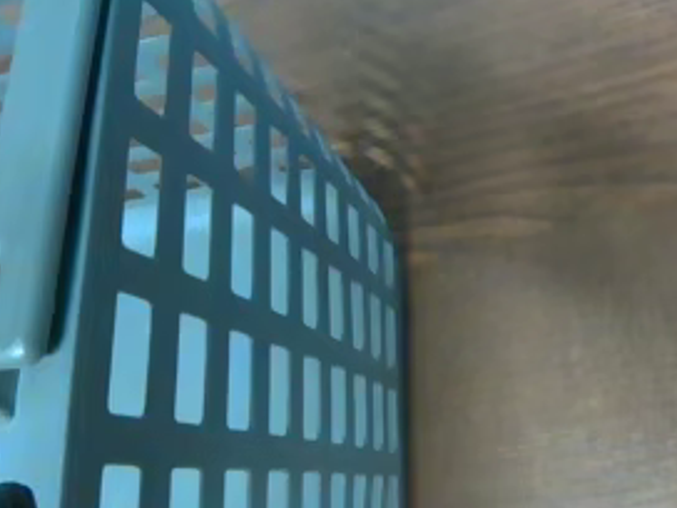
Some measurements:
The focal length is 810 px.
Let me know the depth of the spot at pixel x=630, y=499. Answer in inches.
Around 13 in.

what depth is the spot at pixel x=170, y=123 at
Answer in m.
0.20 m from the camera.

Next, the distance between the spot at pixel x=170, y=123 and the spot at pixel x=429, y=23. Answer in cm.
About 28 cm apart.

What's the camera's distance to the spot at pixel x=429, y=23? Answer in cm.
Close to 45 cm.

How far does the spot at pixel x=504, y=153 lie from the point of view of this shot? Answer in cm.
Estimated at 41 cm.

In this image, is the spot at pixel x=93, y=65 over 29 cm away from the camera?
no

